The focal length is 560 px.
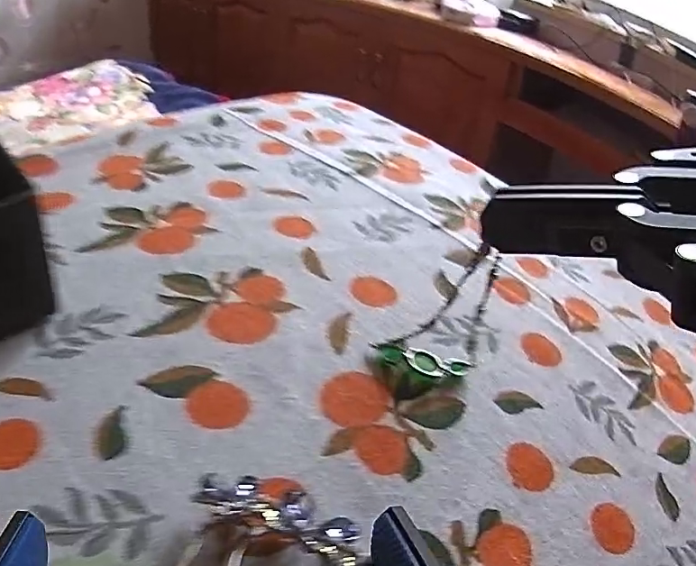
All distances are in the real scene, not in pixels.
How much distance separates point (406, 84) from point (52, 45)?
1295 mm

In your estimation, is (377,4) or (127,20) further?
(127,20)

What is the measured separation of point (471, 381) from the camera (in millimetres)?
214

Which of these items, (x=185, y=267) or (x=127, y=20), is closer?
(x=185, y=267)

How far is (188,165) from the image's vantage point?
0.312 metres

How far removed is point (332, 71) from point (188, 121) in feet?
4.199

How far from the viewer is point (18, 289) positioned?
0.572 ft

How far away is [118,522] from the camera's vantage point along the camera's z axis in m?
0.136

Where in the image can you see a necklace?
(468,295)

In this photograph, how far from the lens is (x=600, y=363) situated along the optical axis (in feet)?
0.798

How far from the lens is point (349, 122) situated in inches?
16.14

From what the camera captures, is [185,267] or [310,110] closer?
[185,267]

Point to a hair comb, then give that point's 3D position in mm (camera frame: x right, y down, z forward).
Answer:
[258,510], at (-22, 60, 137)

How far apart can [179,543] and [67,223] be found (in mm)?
178

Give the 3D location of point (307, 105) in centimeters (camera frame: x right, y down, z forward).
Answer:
(-2.6, -14.0, 42.3)

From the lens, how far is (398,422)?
0.621 feet

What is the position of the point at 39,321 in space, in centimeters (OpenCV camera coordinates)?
(-11.7, 1.2, 18.9)

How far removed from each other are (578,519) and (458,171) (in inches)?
9.99

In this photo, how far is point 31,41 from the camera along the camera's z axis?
64.91 inches

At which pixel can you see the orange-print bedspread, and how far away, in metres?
(285, 322), 0.218 metres
